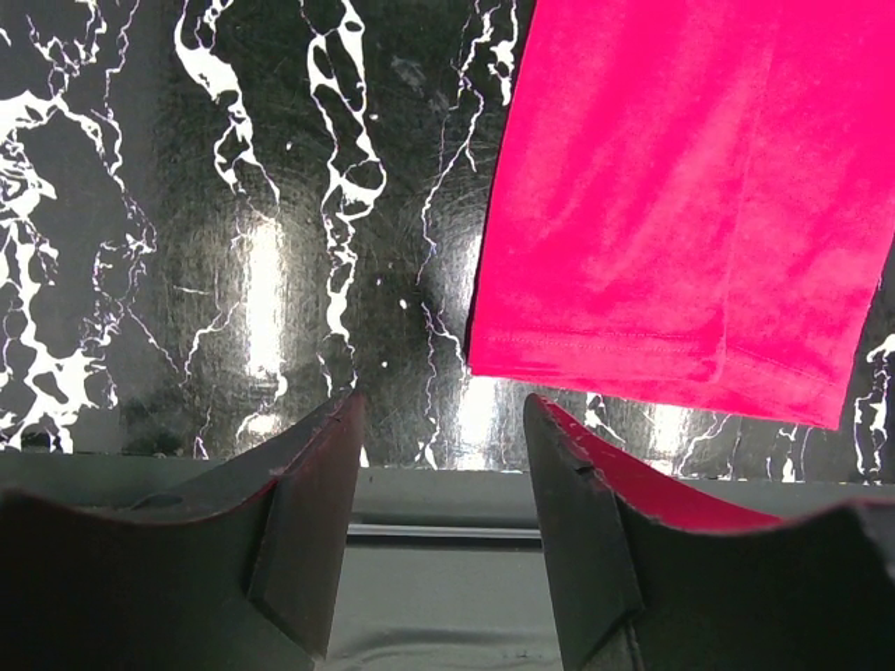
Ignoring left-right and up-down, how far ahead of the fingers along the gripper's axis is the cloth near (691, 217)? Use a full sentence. The approach-axis offset between the TCP and the cloth near (691, 217) is 12.6 centimetres.
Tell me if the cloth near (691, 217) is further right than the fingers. yes
